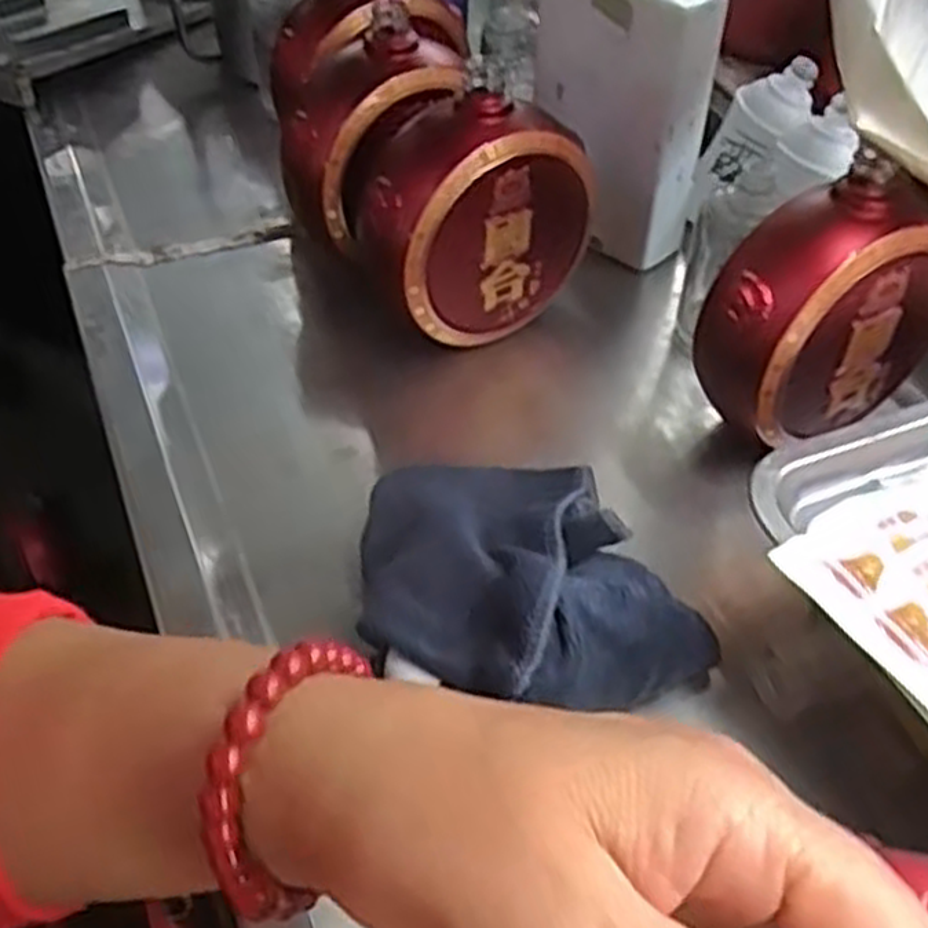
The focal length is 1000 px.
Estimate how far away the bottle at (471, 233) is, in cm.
57.3
